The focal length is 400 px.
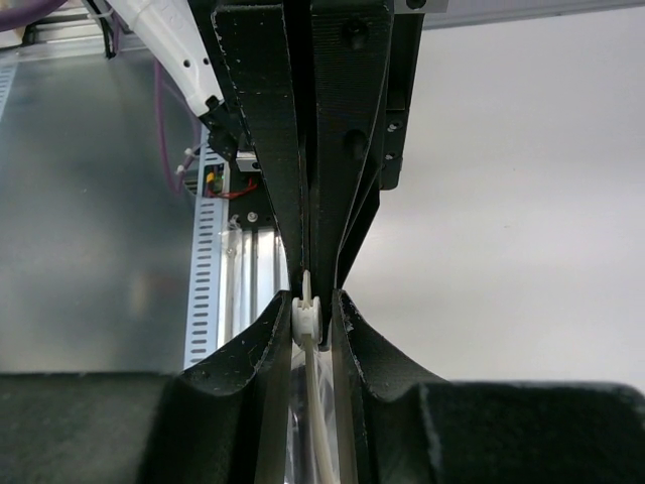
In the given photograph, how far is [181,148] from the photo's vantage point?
0.586 m

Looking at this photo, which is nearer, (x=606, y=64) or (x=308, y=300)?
(x=308, y=300)

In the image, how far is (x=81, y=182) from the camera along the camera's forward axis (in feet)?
1.901

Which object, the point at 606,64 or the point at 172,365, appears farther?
the point at 606,64

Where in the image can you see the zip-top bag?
(309,424)

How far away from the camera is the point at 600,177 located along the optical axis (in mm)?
510

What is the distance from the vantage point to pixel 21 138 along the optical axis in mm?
620

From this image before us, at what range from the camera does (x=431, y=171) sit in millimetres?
535

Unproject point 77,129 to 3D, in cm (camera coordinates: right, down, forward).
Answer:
(-38.8, -18.3, 61.7)

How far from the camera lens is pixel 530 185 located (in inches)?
20.28

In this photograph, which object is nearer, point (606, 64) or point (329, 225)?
point (329, 225)

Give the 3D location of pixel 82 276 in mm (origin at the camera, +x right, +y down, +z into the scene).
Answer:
(-321, 42, 523)

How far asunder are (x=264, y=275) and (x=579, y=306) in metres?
0.377

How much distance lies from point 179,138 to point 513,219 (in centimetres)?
48.5

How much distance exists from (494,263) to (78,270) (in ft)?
1.776

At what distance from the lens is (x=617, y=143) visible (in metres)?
0.526

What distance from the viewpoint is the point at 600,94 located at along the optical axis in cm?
55.8
